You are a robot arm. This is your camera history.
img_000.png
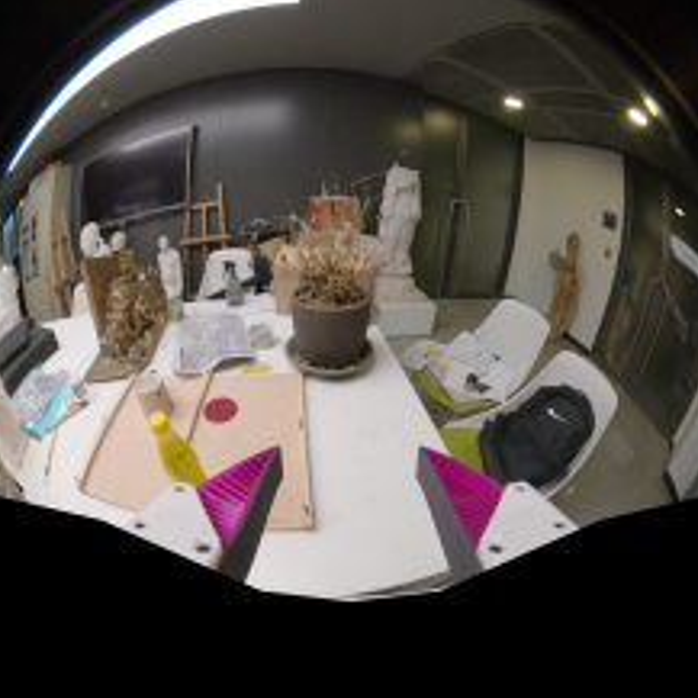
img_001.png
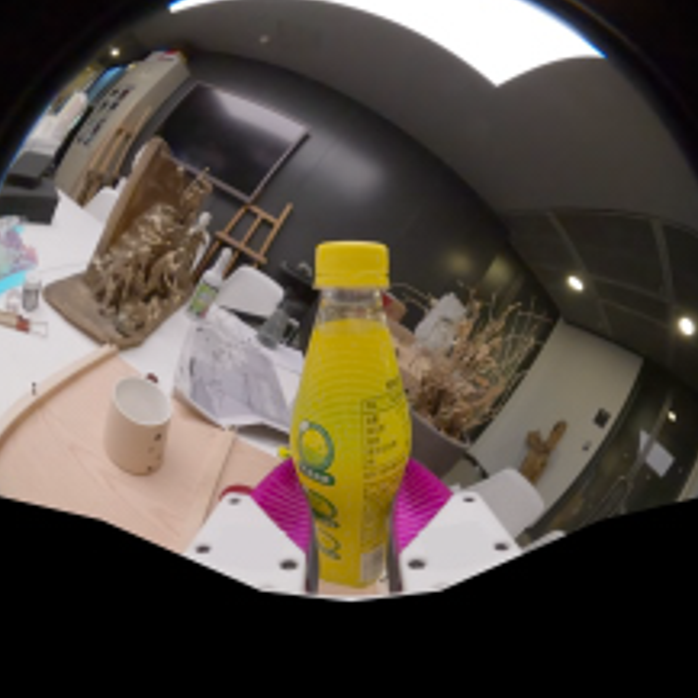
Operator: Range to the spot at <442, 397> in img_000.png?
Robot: ~120.0 centimeters
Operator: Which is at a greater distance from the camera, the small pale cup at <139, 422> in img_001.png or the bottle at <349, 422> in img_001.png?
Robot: the small pale cup
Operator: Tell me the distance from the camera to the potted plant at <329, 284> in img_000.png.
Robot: ~73.0 centimeters
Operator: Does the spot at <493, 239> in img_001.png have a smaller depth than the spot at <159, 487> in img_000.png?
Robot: no
